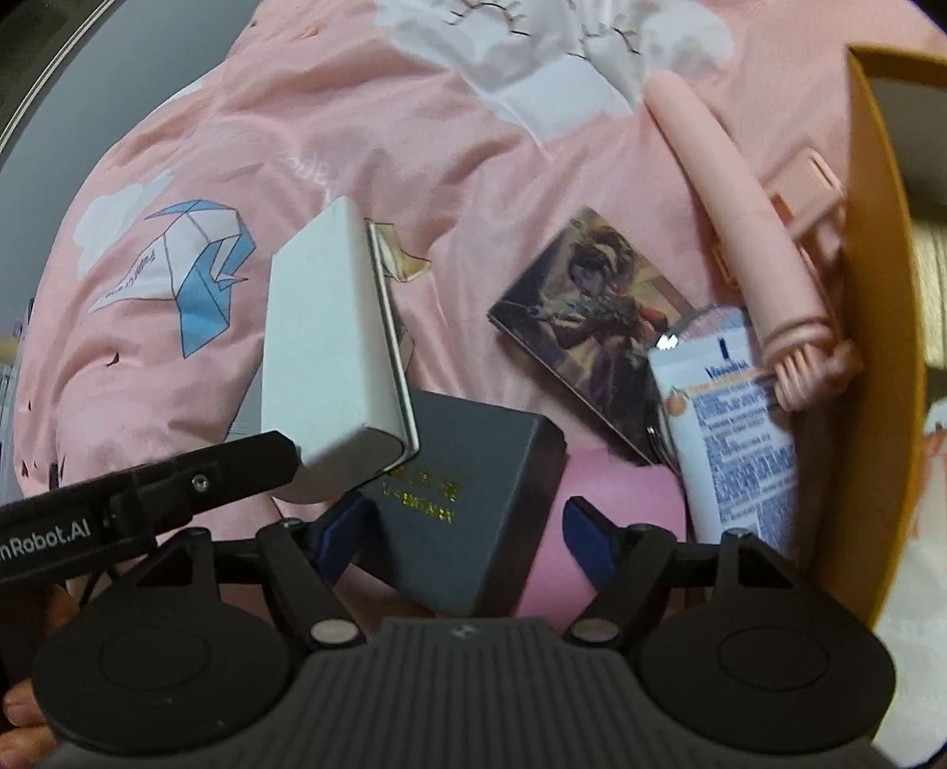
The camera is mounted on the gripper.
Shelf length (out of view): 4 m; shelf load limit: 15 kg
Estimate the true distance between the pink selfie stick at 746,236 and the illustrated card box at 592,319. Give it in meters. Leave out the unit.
0.069
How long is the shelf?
4 m
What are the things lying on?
Pink patterned fabric
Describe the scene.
A black two-fingered gripper is held over an assortment of small items on soft, printed fabric. Among them are a dark box with gold lettering, a pale box, a tube with printed text, a square item with a fantasy-style picture and a stick-like object with a handle. The yellowish edge of an open container is on the right.
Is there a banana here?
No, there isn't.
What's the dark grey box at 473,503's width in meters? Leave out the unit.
0.061
